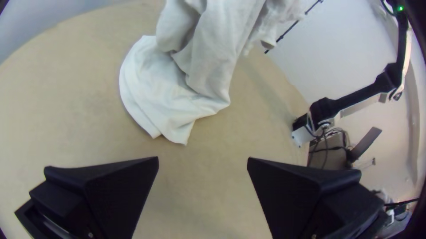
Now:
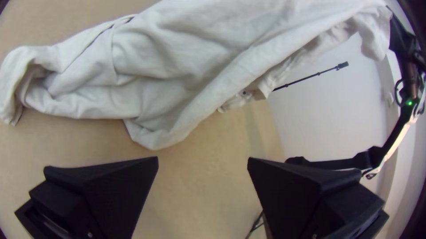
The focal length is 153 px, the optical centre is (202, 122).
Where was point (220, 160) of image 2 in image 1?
[240, 132]
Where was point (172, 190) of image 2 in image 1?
[198, 181]
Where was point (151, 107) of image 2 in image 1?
moved
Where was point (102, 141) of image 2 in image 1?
[109, 158]
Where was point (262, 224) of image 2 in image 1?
hidden
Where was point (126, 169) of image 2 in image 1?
on the gripper
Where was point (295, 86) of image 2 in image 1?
[291, 33]
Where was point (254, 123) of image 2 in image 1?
[262, 82]
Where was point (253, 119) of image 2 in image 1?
[260, 78]
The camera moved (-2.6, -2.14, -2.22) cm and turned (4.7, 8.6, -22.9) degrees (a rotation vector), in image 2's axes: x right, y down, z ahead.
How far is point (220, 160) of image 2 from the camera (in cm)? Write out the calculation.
Same point in image 1: (240, 132)
Lens distortion: small
Without the rotation = (240, 132) rotated by (-4.7, -8.6, 22.9) degrees = (208, 153)
Disparity in x = 208 - 220 = -12 px
Pixels from centre = 208 - 202 = 6 px
Depth = (focal length * move right - pixels from centre * move ahead) / disparity = (153 * (-2.6) - 6 * (-2.22)) / (-12) = (-397.8 - (-13.32)) / (-12) = -384.48 / (-12) = 32.0 cm
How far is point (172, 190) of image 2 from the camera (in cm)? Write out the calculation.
Same point in image 1: (198, 181)
Lens distortion: too large to triangulate
Depth by eye ~ 22.4 cm
